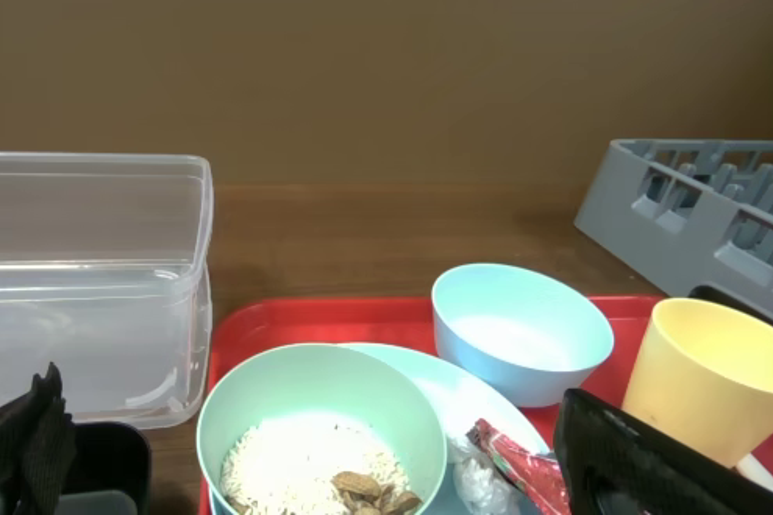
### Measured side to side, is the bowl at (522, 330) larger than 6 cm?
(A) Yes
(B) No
(A)

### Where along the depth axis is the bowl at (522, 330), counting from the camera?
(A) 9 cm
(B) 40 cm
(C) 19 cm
(B)

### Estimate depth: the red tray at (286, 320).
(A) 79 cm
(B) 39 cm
(B)

